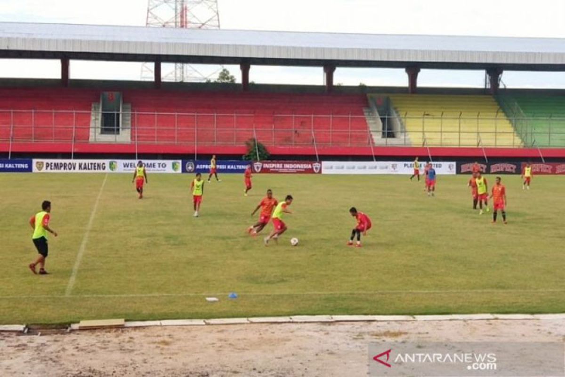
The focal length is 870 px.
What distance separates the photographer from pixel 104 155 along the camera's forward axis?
6775 cm

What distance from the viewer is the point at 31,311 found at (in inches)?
639

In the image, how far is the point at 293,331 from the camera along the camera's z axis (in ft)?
48.3

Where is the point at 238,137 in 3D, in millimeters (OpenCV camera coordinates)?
(-3582, -4202, 71375)

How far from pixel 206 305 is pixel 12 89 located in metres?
62.5

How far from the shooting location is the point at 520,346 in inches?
543

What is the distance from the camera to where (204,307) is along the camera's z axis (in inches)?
660

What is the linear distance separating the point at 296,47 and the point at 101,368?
6272 centimetres

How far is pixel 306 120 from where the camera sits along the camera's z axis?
246 ft

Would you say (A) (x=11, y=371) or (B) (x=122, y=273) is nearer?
(A) (x=11, y=371)

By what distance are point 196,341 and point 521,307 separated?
6.59 meters

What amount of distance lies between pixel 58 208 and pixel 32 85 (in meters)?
45.5

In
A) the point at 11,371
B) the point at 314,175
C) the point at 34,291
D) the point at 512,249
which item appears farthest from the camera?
the point at 314,175

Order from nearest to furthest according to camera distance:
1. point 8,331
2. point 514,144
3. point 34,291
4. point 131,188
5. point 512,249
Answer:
point 8,331
point 34,291
point 512,249
point 131,188
point 514,144

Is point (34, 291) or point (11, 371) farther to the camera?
point (34, 291)

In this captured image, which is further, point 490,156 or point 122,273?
point 490,156

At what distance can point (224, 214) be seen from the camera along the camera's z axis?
33.0 metres

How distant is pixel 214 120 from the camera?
72.2m

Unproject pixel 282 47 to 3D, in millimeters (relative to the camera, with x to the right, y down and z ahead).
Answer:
(20, -11793, 72812)

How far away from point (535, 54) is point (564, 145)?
848cm

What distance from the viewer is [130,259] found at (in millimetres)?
22328

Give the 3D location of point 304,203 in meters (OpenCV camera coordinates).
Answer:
(0.97, 0.64, 37.72)

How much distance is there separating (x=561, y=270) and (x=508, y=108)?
2412 inches
